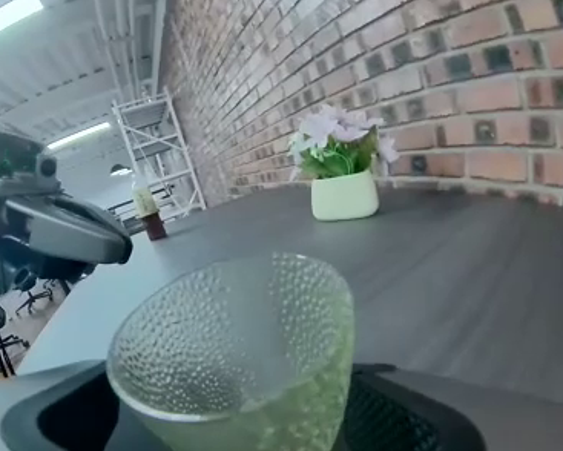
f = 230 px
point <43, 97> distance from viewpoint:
215.2 centimetres
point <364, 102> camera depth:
57.4 centimetres
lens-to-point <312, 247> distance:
35.0 centimetres
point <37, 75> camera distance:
174.3 centimetres
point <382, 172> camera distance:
43.8 centimetres
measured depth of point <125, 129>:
202.7 centimetres
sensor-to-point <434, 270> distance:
22.6 centimetres
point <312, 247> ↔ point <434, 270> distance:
16.9 centimetres
